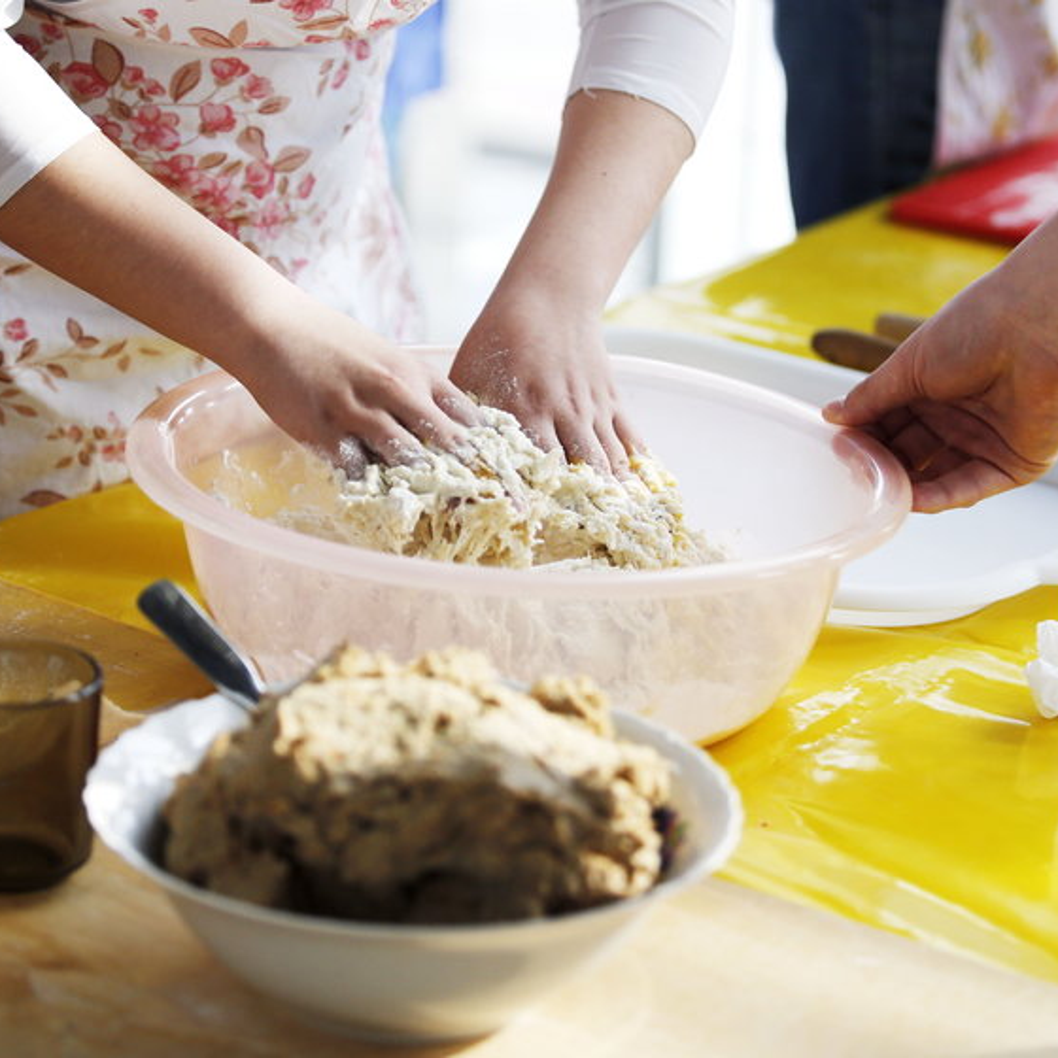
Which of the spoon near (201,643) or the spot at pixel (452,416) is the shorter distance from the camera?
The spoon near (201,643).

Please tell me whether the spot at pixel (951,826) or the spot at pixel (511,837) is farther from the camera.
The spot at pixel (951,826).

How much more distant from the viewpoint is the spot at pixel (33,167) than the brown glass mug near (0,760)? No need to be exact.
~21 centimetres.

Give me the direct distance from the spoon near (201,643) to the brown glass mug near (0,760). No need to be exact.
~8 centimetres.

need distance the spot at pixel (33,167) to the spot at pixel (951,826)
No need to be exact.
~47 centimetres.

